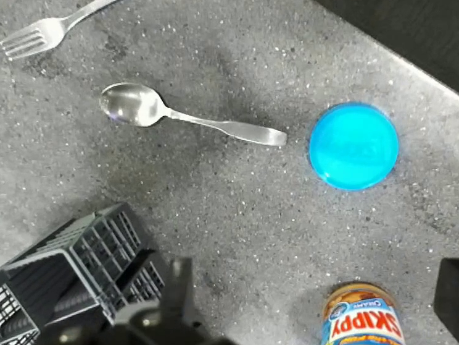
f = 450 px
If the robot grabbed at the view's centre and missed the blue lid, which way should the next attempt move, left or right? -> right
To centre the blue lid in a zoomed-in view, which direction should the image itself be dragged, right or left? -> left
